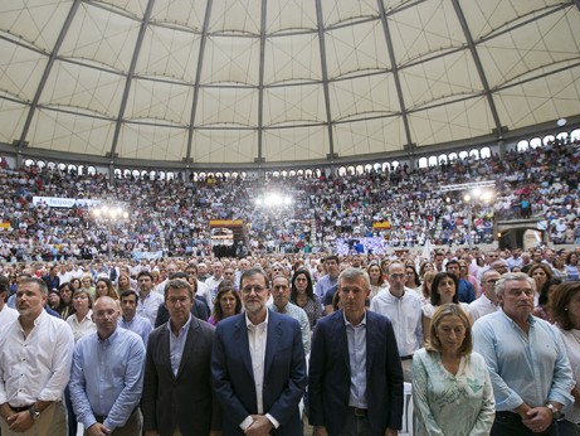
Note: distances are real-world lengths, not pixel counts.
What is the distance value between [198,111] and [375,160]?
634 inches

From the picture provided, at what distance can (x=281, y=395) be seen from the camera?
337 centimetres

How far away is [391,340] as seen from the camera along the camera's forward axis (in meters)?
3.49

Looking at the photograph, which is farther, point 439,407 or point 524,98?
point 524,98

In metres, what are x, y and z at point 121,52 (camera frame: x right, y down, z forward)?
(-11.75, -11.52, 28.09)

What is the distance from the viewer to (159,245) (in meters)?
31.4

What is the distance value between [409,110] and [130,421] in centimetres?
3326

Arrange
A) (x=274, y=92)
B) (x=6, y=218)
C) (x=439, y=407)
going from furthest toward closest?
(x=274, y=92)
(x=6, y=218)
(x=439, y=407)

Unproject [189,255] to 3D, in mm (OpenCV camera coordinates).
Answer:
(-7695, 2823, 31199)

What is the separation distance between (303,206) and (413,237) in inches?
429

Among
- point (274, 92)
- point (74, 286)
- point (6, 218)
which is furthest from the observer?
point (274, 92)

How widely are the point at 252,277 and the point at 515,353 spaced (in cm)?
215

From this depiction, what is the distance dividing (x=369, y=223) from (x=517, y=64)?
14.6 meters

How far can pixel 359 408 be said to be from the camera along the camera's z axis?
342 centimetres

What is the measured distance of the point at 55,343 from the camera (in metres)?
3.50

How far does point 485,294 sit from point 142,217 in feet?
105

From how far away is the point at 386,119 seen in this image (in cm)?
3472

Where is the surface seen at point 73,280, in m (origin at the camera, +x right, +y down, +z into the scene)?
(-3.81, 1.10, 7.02)

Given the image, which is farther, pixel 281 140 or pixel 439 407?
pixel 281 140

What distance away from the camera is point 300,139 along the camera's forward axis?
36.8 meters

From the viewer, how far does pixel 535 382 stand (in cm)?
339

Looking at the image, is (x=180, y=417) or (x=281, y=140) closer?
(x=180, y=417)

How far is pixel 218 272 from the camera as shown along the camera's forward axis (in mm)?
9889
